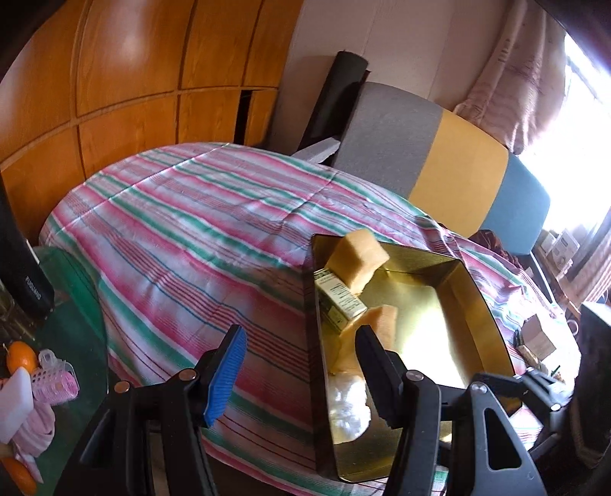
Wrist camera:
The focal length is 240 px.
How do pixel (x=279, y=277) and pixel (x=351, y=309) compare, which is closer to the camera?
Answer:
pixel (x=351, y=309)
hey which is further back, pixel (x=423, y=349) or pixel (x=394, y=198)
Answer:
pixel (x=394, y=198)
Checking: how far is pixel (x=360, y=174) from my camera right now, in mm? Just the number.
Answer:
980
